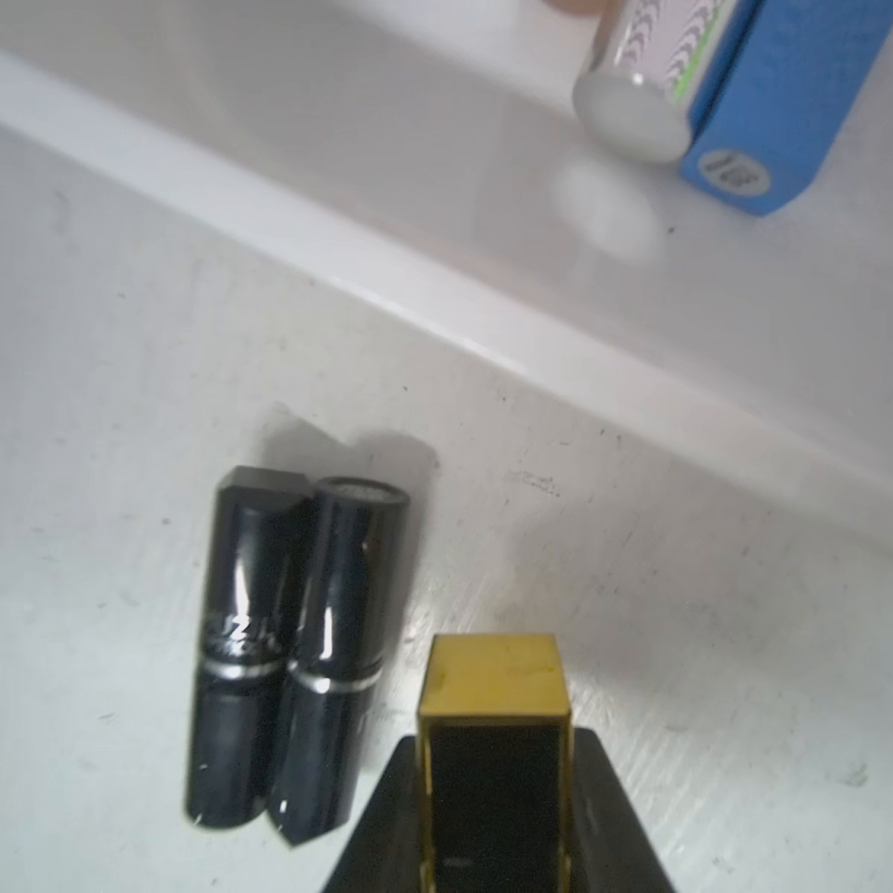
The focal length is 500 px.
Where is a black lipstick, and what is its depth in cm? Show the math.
Location: (262, 525)
Edge pixels: (217, 828), (271, 470)
Size in pixels = √((271 − 217)² + (828 − 470)²) = 362 px
Physical size ≈ 7.8 cm
Depth = focal length × physical size ÷ size in pixels = 500 × 7.8 ÷ 362 = 10.8 cm
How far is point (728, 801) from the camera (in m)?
0.12
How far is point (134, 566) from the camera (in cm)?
12.4
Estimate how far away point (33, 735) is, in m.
0.13
